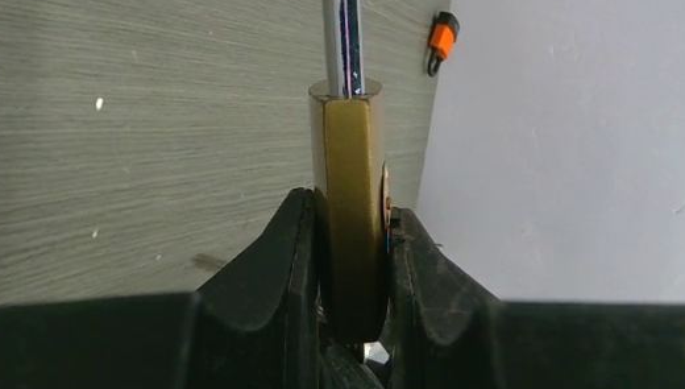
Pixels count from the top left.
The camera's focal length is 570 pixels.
At what distance from the camera does the spot at pixel column 559, row 140 appear in millimeters? No need to be exact. Say it as you would aloud.
Six hundred ninety-eight millimetres
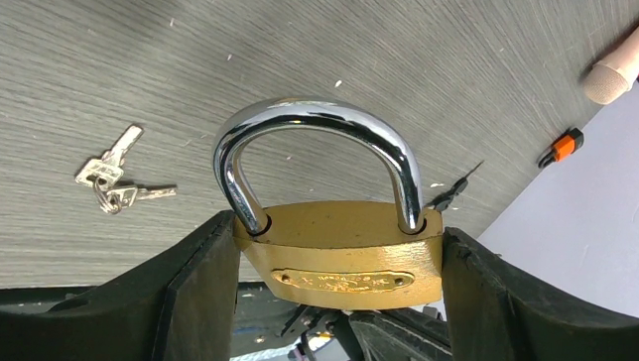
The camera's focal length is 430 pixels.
At what distance from the camera does the spot at pixel column 15, row 139 appear in millimeters? No need to be exact. Say it as you would aloud.
One hundred ninety-seven millimetres
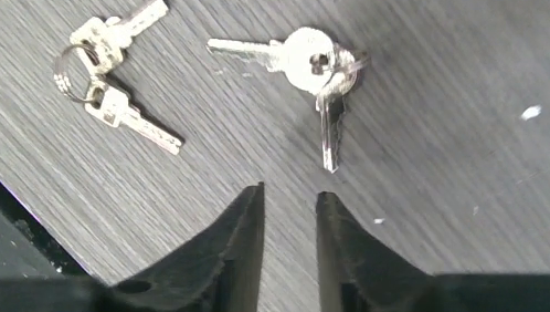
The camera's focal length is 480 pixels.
At what distance from the camera does the spot at pixel column 86, row 177 appear in millimeters? No need to be exact. Say it as you would aloud.
Two hundred one millimetres
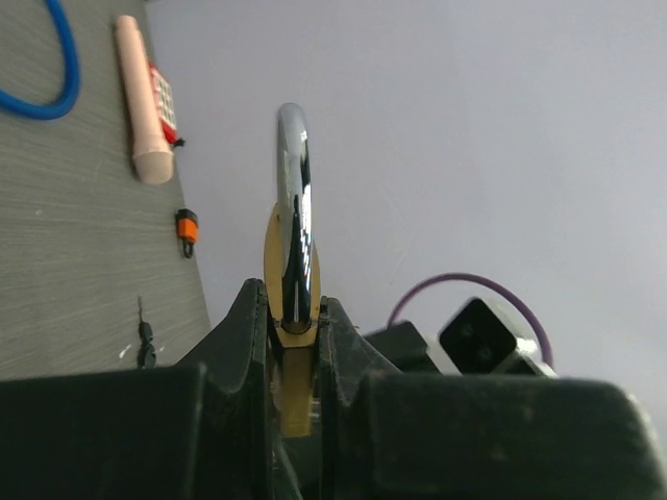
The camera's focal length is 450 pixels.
At what distance from the camera does the spot at pixel column 270, row 348 appear in millimeters? No need to be exact. Say it as you would aloud.
Ninety-six millimetres
